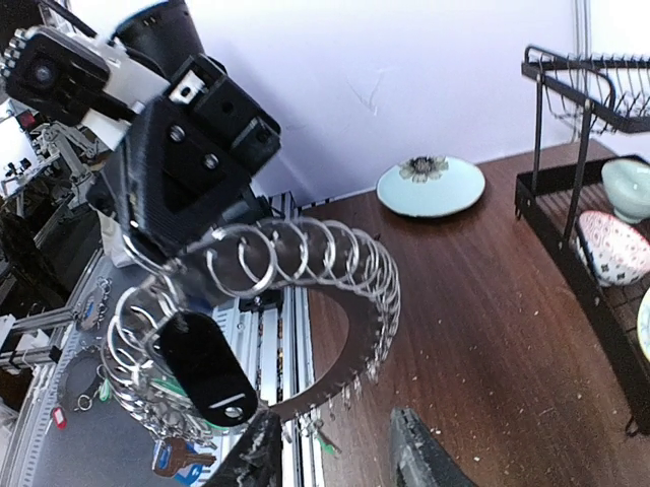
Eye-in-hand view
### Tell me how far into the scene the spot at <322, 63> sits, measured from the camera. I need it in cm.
58.4 cm

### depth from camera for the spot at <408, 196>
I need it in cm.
60.6 cm

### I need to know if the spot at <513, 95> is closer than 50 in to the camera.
yes

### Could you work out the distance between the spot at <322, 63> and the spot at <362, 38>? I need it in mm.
89 mm

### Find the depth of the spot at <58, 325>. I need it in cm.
59.2 cm

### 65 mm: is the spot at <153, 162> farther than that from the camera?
yes

